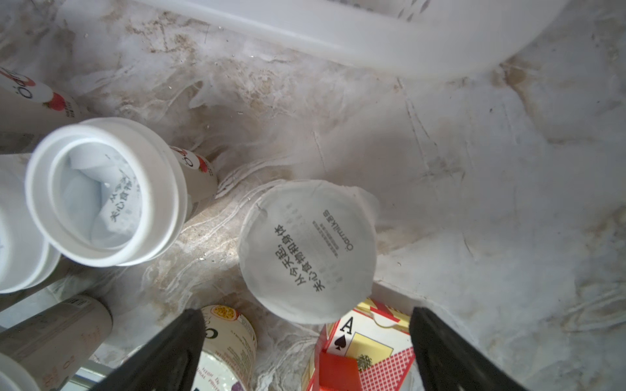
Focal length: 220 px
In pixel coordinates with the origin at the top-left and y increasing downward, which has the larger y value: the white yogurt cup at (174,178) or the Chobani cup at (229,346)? the Chobani cup
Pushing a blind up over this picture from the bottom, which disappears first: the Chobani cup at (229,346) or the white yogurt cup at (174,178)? the Chobani cup
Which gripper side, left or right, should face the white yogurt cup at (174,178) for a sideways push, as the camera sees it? left
